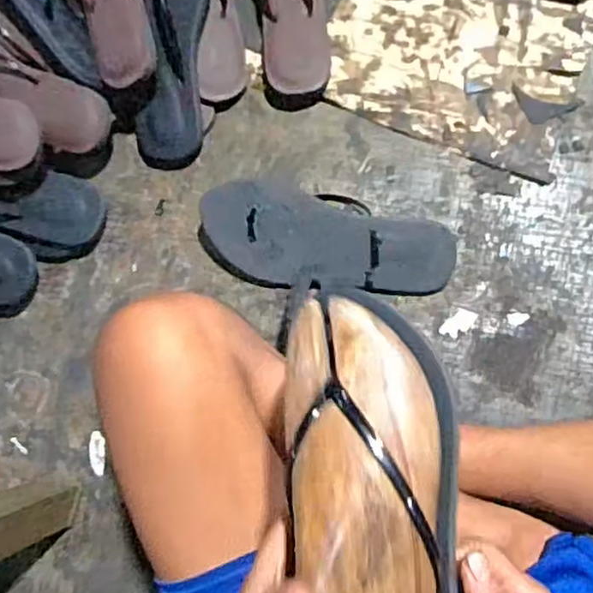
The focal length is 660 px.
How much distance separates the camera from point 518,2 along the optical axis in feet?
2.363

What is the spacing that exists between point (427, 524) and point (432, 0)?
0.600 m

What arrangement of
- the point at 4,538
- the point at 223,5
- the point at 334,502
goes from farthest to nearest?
the point at 223,5
the point at 4,538
the point at 334,502

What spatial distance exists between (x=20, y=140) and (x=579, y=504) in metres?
0.622

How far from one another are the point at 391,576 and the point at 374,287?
15.49 inches

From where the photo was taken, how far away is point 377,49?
73.6 cm

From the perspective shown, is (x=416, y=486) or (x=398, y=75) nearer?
(x=416, y=486)

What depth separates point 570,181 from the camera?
677 mm

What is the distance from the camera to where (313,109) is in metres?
0.745

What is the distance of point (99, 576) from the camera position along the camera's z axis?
70.9cm

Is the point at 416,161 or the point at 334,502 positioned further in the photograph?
the point at 416,161

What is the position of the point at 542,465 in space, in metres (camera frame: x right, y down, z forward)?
(0.202, 0.138, 0.515)

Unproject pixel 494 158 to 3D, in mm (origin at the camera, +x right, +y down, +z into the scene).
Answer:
(209, -144, 693)

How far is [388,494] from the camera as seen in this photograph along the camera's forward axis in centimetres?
32.4

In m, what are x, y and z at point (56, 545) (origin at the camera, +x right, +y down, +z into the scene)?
(-0.261, 0.274, 0.732)

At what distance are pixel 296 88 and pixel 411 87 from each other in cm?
12.3

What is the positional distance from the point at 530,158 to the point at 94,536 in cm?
61.7

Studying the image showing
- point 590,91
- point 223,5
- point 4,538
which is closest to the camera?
point 4,538

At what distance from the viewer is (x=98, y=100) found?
2.434 ft

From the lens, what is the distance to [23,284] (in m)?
0.766

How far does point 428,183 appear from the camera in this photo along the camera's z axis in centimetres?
70.5

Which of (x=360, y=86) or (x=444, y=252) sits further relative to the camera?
(x=360, y=86)

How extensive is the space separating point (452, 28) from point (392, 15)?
2.66 inches
